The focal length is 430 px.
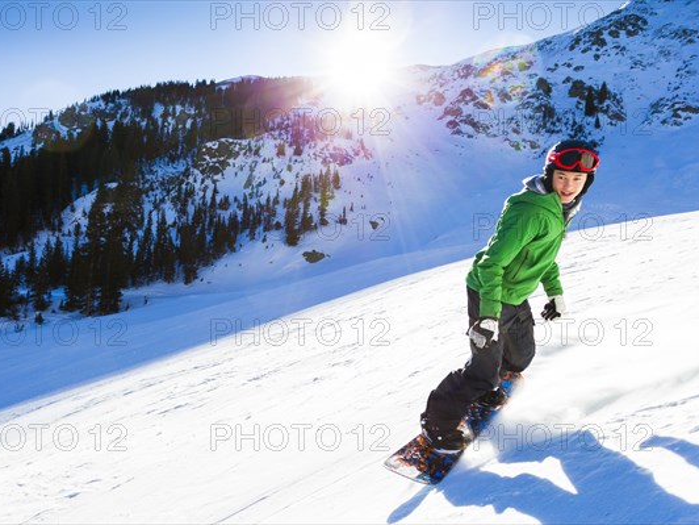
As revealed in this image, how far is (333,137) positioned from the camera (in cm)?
6283

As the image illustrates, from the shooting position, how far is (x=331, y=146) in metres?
61.0

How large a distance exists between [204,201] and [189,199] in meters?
3.63

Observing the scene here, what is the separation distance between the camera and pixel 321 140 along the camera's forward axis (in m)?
62.7

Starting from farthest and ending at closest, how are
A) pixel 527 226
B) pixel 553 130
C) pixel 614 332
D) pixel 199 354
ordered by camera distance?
pixel 553 130, pixel 199 354, pixel 614 332, pixel 527 226

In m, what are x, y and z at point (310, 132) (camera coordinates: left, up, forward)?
(5.97, 19.92, 65.49)

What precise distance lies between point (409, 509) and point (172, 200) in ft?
218

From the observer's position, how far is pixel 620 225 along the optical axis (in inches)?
552

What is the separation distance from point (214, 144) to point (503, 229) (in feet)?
230

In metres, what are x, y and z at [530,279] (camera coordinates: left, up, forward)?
(-1.29, -0.12, 3.10)

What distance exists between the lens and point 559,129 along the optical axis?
179 ft

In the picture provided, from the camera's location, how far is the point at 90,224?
58.2 metres

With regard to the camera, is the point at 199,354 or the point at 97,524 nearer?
the point at 97,524

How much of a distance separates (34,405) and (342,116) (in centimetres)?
6582

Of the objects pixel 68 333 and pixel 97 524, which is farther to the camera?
pixel 68 333

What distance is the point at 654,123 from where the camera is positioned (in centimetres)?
4744

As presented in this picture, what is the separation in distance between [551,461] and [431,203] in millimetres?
45177

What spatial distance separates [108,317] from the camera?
2556 centimetres

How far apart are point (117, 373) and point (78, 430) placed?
514 cm

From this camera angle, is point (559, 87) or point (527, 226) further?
point (559, 87)

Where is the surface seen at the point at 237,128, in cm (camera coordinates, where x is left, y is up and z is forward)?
(2081, 2480, 7881)

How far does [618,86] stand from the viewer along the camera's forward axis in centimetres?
5606

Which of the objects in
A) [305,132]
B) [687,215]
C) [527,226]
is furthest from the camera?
[305,132]
